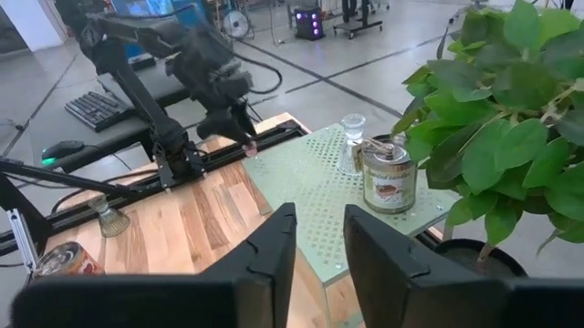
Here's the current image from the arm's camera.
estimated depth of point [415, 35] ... 418.1 centimeters
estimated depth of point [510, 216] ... 21.2 centimeters
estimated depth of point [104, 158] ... 104.7 centimeters
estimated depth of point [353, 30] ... 454.5 centimeters
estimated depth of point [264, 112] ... 295.6 centimeters
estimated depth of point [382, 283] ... 7.0 centimeters
